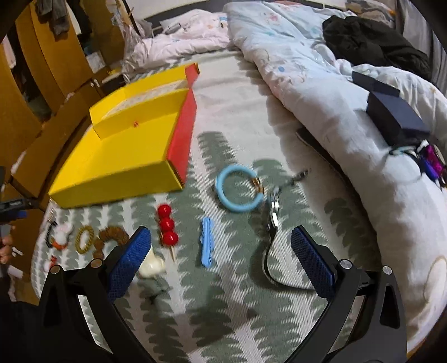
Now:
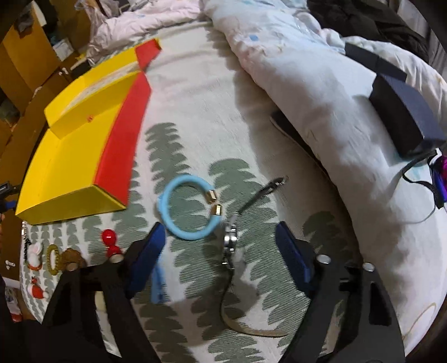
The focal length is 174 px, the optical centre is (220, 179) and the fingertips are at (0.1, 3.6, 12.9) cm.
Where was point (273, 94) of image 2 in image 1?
[298, 113]
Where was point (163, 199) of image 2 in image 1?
[218, 182]
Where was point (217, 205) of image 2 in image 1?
[260, 187]
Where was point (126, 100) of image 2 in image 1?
[182, 109]
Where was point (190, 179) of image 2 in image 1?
[240, 168]
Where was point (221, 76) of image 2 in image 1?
[255, 100]
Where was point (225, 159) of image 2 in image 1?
[263, 158]
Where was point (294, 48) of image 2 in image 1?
[313, 77]
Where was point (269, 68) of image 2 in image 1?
[295, 93]
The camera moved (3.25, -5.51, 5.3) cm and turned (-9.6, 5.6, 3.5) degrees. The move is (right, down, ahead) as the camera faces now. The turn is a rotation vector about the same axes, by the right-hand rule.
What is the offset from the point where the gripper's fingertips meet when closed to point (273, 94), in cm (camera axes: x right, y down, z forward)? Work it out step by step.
Same point in image 1: (298, 113)
Lens distortion: too large to triangulate
Estimated depth ≈ 20.3 cm
Right of the camera ≈ 7.1 cm
Down from the camera ≈ -11.2 cm
From the fingertips = (right, down, depth) - fingertips = (7.1, -11.2, 20.3) - (0.1, 3.6, 12.9) = (7.0, -14.8, 7.4) cm
Would closing now pinch that exact spot? no
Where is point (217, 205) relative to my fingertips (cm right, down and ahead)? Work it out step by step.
Same point in image 1: (260, 187)
Lens distortion: small
Corrected for the turn = (260, 187) rotated by (9.6, -5.6, -3.5) degrees = (242, 156)
Shift in y = 156 - 205 = -49 px
Pixels from centre = 156 - 179 = -23 px
Depth = (focal length * move down - pixels from centre * move ahead) / shift = (174 * (-5.51) - (-23) * 5.3) / (-49) = (-958.74 - (-121.9)) / (-49) = -836.84 / (-49) = 17.1 cm
Right of the camera = (x - centre x) * depth / focal length = (217 - 220) * 17.1 / 174 = -0.3 cm
Down from the camera = (y - centre y) * depth / focal length = (205 - 179) * 17.1 / 174 = 2.6 cm
From the fingertips = (right, down, depth) - fingertips = (-0.3, 2.6, 17.1) - (0.1, 3.6, 12.9) = (-0.4, -1.0, 4.2) cm
Would closing now pinch that exact spot? no
